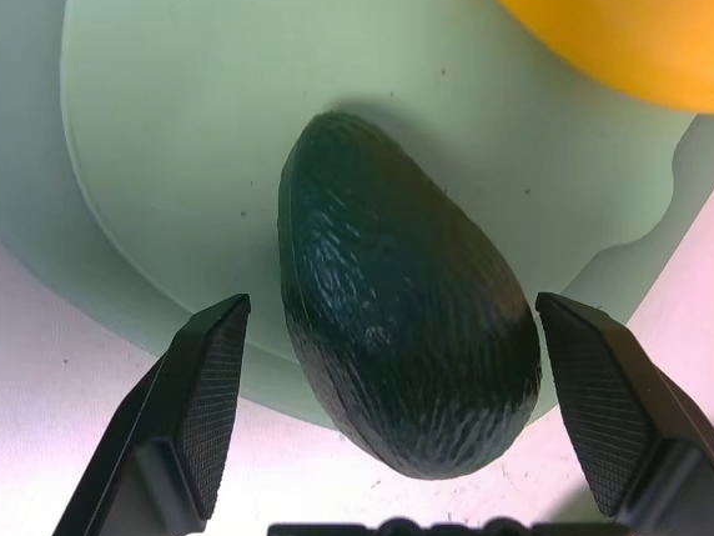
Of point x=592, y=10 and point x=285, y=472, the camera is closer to point x=592, y=10.
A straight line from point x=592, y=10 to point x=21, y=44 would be 0.15 m long.
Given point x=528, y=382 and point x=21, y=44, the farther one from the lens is point x=21, y=44.
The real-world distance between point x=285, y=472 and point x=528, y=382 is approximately 0.10 m.
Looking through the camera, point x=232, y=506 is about 0.17 m away.
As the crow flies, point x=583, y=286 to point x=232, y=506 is 0.14 m.
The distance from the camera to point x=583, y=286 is 0.16 m.
